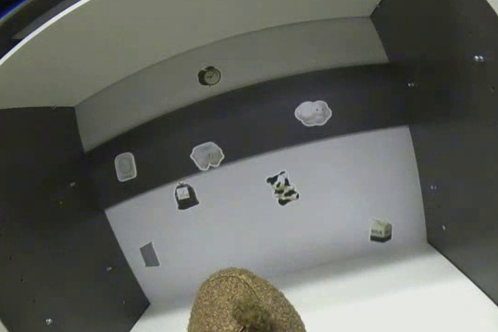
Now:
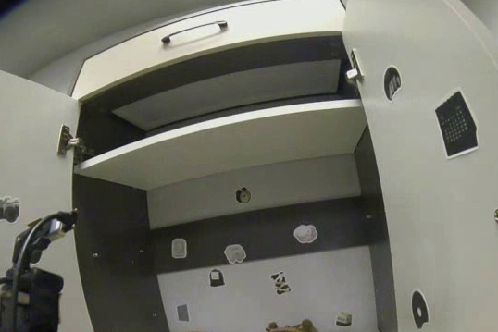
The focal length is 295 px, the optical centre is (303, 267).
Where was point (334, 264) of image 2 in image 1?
[360, 153]
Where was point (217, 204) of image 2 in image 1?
[171, 96]
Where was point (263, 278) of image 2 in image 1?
[255, 185]
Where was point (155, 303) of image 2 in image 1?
[109, 251]
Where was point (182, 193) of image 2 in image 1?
[119, 91]
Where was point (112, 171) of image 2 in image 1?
[9, 92]
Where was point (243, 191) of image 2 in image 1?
[209, 71]
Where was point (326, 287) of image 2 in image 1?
[350, 186]
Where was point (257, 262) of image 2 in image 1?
[242, 162]
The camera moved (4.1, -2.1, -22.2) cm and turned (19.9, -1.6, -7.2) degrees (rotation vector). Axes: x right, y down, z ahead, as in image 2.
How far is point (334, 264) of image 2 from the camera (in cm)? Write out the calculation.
Same point in image 1: (360, 153)
Lens distortion: too large to triangulate
Estimated depth ≈ 65.6 cm
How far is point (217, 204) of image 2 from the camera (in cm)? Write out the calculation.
Same point in image 1: (171, 96)
Lens distortion: too large to triangulate
Estimated depth ≈ 64.2 cm
